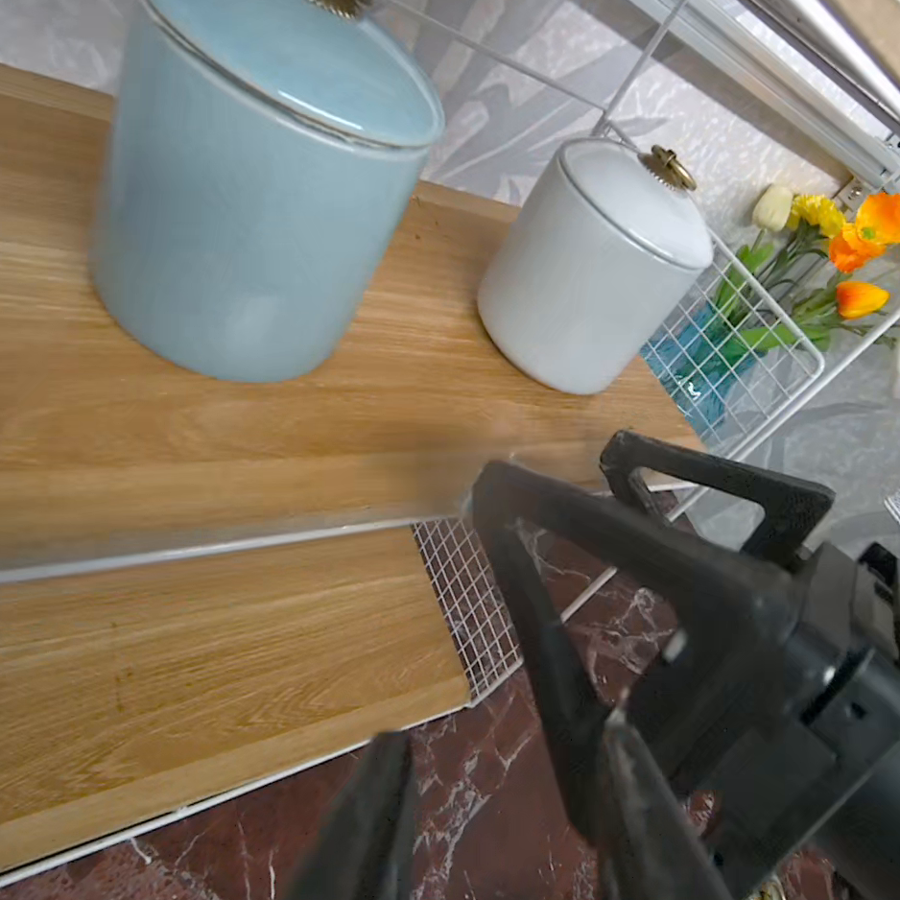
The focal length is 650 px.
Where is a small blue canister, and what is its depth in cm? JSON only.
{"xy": [281, 116], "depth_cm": 14.5}
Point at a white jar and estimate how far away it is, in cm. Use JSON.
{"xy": [607, 248], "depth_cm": 23.8}
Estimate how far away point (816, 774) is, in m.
0.13
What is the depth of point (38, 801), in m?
0.29
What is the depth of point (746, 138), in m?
0.62
